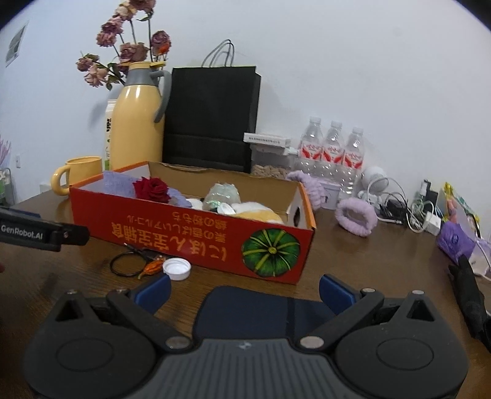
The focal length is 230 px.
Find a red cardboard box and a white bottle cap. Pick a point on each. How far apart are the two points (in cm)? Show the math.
Red cardboard box: at (190, 236), depth ≈ 24.3 cm
White bottle cap: at (176, 269), depth ≈ 23.4 cm
Gap across the image ≈ 3.7 cm
Depth gap = 24.3 - 23.4 = 0.9 cm
Total distance = sqrt(gap across the image^2 + depth gap^2) = sqrt(3.7^2 + 0.9^2) = 3.8 cm
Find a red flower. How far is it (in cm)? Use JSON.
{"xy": [152, 189], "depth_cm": 31.2}
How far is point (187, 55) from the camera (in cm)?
58.8
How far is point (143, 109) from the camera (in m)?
0.438
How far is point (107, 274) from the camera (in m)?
0.214
